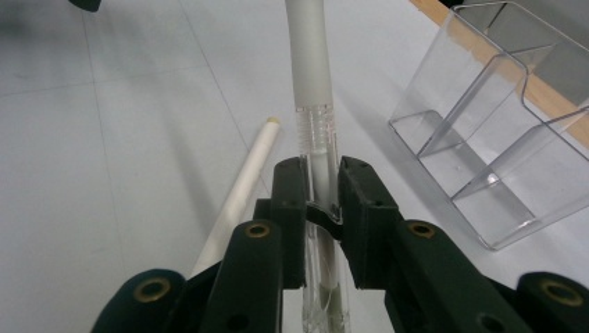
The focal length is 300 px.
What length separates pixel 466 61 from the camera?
18.0 cm

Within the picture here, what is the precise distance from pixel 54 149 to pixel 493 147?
0.278 m

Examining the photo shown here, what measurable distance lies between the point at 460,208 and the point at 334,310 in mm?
158

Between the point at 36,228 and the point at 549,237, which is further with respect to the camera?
the point at 549,237

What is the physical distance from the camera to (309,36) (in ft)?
0.324

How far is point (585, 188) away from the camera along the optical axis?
0.143m

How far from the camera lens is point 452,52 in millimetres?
187

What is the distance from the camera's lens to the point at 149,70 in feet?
0.840

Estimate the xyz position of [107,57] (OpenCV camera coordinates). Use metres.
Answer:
(-0.160, -0.093, 0.257)

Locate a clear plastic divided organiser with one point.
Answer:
(500,139)

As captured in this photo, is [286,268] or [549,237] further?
[549,237]

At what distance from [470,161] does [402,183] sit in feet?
0.156

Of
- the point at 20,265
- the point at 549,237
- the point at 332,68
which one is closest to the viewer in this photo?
the point at 20,265

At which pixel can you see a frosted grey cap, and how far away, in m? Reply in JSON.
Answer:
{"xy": [310, 83], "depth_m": 0.098}

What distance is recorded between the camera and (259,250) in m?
0.064

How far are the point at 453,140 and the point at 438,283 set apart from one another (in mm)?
175

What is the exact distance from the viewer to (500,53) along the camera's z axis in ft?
0.525

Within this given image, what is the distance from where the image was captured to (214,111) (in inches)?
9.44

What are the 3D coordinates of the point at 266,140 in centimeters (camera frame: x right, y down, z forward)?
(-2.0, -1.8, 21.5)
